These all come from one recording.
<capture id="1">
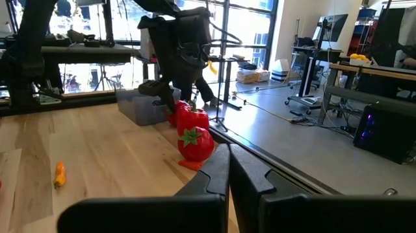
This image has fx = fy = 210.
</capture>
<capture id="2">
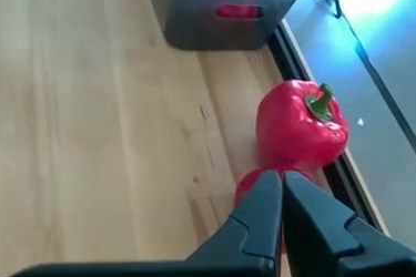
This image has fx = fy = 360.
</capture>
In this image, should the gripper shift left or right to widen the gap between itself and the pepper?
Left.
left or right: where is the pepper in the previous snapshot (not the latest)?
Left.
